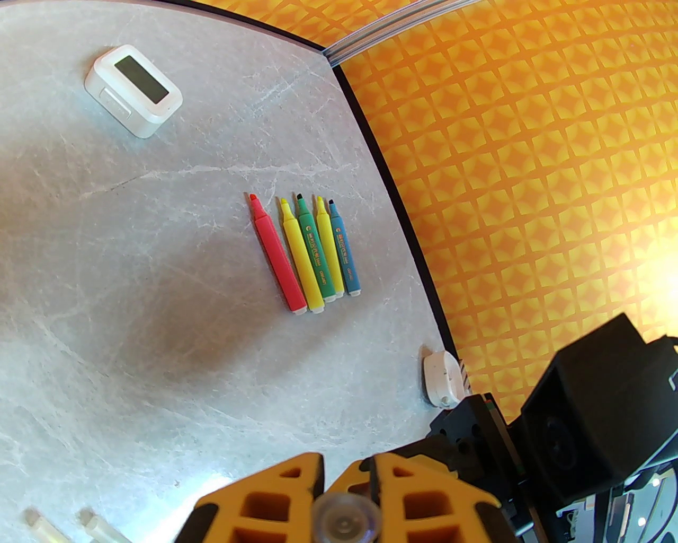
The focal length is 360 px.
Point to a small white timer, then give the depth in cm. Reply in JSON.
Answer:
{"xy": [133, 90], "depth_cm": 20.5}

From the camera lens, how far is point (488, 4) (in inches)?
18.34

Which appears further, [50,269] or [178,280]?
[178,280]

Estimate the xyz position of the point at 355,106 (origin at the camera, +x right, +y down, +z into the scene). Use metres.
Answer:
(0.035, -0.355, 0.643)

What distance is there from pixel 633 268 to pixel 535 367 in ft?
1.036

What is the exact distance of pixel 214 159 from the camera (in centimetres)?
30.0

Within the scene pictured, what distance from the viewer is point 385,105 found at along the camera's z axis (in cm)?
64.9

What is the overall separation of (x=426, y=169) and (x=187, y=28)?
0.511 meters

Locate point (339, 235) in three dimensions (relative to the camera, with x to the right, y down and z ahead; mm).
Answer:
(2, -60, 425)

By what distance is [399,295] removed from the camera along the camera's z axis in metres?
0.553

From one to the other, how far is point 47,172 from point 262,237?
207 millimetres

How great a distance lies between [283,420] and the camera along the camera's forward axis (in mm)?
294

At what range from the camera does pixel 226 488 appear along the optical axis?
6.6 cm

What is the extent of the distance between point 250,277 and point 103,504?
226 millimetres

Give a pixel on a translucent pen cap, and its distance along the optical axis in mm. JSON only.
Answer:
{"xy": [345, 522], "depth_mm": 63}

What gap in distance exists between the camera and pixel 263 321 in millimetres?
308

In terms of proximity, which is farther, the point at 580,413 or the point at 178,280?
the point at 178,280

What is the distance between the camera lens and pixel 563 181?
0.543m

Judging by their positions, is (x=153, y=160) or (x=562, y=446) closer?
(x=562, y=446)
